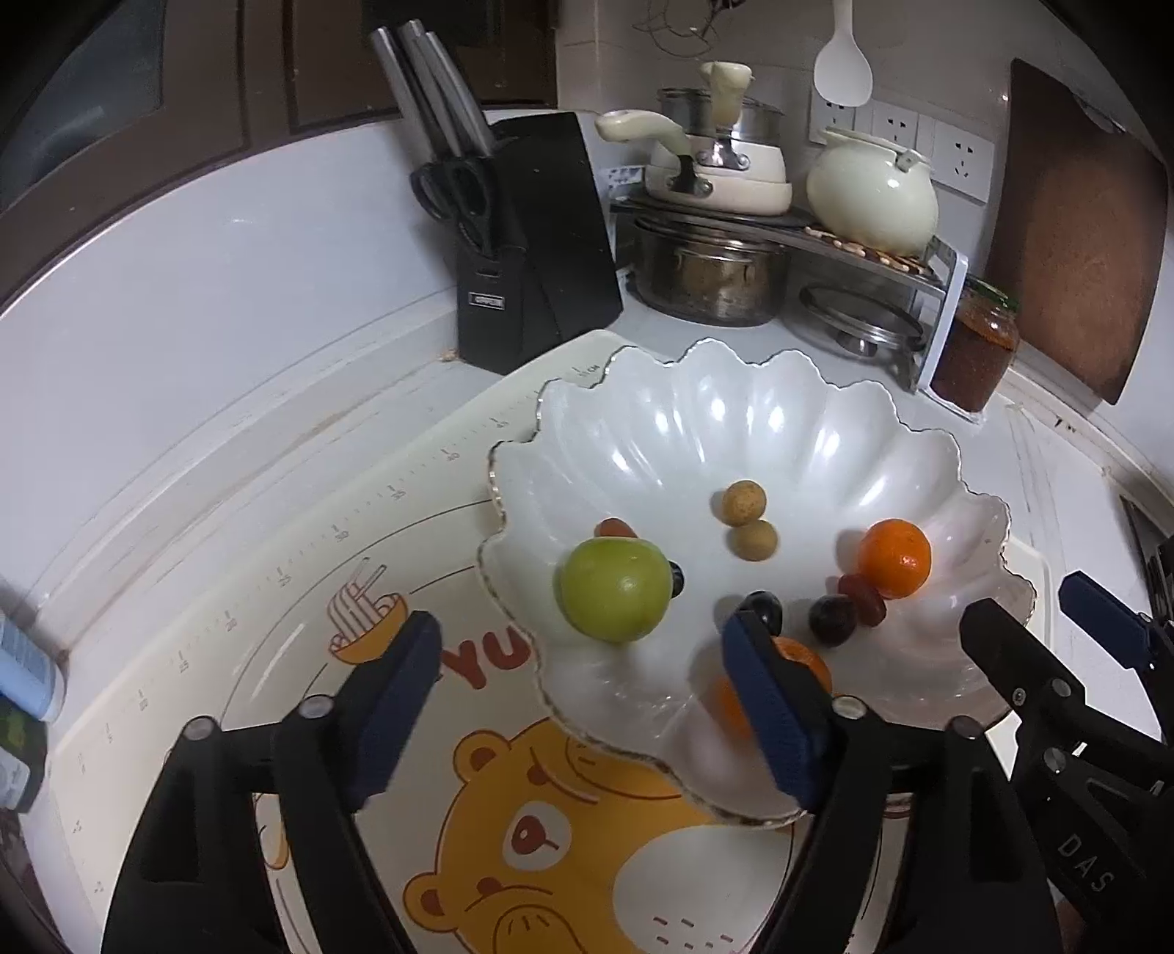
1. In a depth image where larger numbers mean farther from the camera, which would have the larger value, the black knife block near 548,286 or the green fruit near 613,588?
[a] the green fruit
[b] the black knife block
b
2. From the camera's viewpoint, would 'go left of the black knife block near 548,286' be a good hint for finding the small olive-brown round fruit near 743,501?
[a] no
[b] yes
a
3. If this photo were flipped top to bottom, would the small olive-brown round fruit near 743,501 appear to the left or right of the black knife block near 548,286?
[a] right
[b] left
a
4. If the camera moved only as far as the small olive-brown round fruit near 743,501 is away, would it still fall short of the black knife block near 548,286?
[a] no
[b] yes
b
